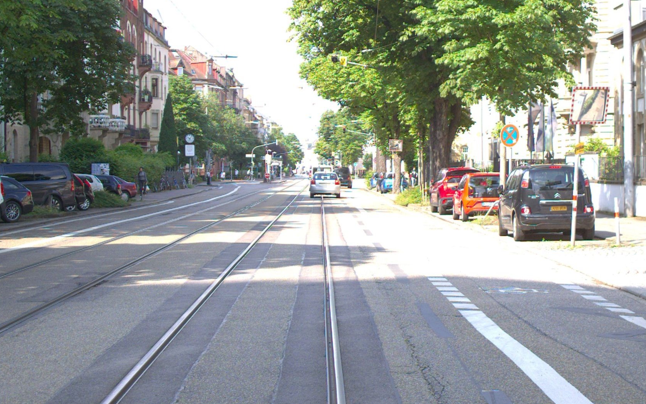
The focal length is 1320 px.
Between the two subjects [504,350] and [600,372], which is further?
[504,350]

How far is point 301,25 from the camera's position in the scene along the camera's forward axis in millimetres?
58116

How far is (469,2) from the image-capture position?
37.0 metres

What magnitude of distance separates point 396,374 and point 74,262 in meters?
11.5

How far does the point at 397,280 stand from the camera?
59.3 ft

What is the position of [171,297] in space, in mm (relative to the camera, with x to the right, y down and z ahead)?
(-1732, 1083, 15119)

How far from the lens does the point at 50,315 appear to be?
43.8 feet

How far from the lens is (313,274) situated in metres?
18.3

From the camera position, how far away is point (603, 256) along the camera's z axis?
77.3 ft

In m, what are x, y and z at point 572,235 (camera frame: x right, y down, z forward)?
(5.58, 0.74, 29.47)

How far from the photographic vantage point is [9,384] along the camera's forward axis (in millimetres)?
9235

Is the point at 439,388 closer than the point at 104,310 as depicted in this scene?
Yes

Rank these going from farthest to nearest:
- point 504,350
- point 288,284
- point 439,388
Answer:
point 288,284
point 504,350
point 439,388

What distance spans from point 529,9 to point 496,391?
1051 inches

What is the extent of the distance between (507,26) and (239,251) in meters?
13.6

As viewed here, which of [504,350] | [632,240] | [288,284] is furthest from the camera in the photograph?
[632,240]

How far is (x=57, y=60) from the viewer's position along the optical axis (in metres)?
51.4

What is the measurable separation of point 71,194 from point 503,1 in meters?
18.2

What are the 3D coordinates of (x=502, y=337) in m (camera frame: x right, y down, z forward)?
(1.62, 1.22, 11.94)

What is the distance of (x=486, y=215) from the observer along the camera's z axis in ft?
122

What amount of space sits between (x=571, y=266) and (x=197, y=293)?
8.03m

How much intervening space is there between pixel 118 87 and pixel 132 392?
152 feet

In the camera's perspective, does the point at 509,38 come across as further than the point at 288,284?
Yes
